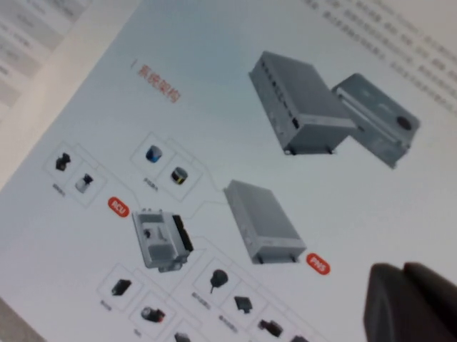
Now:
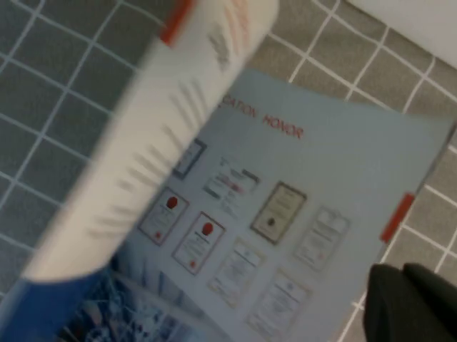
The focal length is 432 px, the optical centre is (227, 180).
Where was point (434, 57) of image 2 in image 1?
out of view
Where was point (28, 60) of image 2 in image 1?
out of view
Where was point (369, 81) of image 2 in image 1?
out of view
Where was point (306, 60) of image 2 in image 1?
out of view
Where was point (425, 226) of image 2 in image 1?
out of view
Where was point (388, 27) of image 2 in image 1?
out of view
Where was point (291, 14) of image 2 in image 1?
out of view
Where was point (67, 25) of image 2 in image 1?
out of view
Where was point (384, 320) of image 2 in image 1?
on the gripper
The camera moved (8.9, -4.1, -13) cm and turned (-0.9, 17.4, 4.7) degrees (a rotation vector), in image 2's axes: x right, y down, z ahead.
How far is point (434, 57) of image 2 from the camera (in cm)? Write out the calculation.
Match in image 1: out of view, so can't triangulate
Depth by eye ≈ 37.3 cm
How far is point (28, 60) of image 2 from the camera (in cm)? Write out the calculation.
Match in image 1: out of view, so can't triangulate
Depth by eye ≈ 32.6 cm
